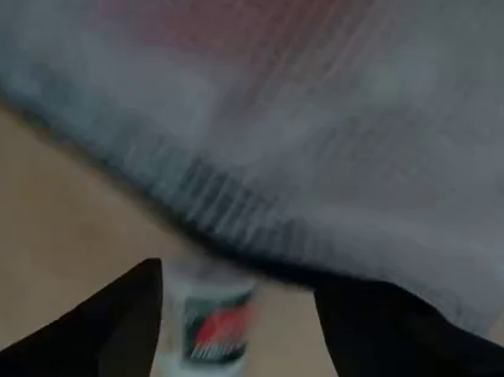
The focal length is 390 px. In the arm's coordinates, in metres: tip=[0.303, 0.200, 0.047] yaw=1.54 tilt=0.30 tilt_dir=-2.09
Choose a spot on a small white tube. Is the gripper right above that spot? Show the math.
Small white tube: at (204, 342)
Going straight down, the gripper lands at: (263, 241)
Offset right in the picture ≈ -0.018 m
Offset up in the picture ≈ -0.038 m
Picture right, in the arm's axes = (cos(yaw), sin(yaw)) = (cos(1.54), sin(1.54)) = (0.031, 1.000)
Picture up, in the arm's axes = (-sin(yaw), cos(yaw)) = (-1.000, 0.031)
Move = offset right · picture right + offset up · picture up = -0.018 · (0.031, 1.000) + (-0.038) · (-1.000, 0.031) = (0.037, -0.019) m
New position = tip + move = (0.303, 0.200) + (0.037, -0.019) = (0.340, 0.181) m
Distance to move = √(0.037² + (-0.019)²) = 0.042 m
Lined up (within 0.02 m)? 0.042 ≥ 0.02, so no
